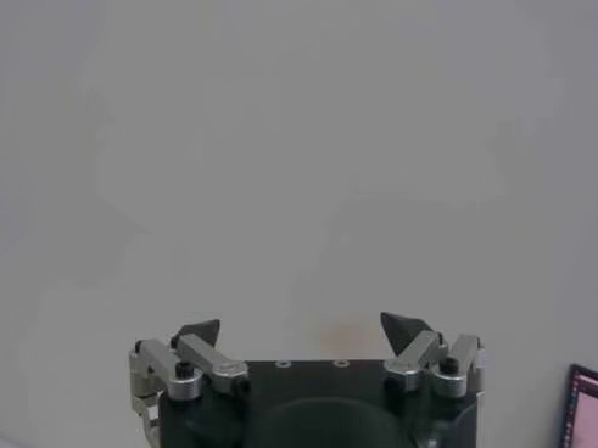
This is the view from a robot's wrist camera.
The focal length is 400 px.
<question>From this vantage point, how far off is the spot at pixel x=63, y=122?
A) 0.610 metres
B) 0.156 metres
C) 0.309 metres
D) 0.079 metres</question>
<answer>A)</answer>
<question>I want to know how far the spot at pixel x=91, y=312 is from the camera.
A) 1.193 metres
B) 0.596 metres
C) 2.386 metres
D) 4.773 metres</question>
<answer>B)</answer>
<question>Between the spot at pixel x=583, y=33 and the spot at pixel x=91, y=312, how far is it?
A) 2.903 metres
B) 0.857 metres
C) 1.578 metres</question>
<answer>B)</answer>
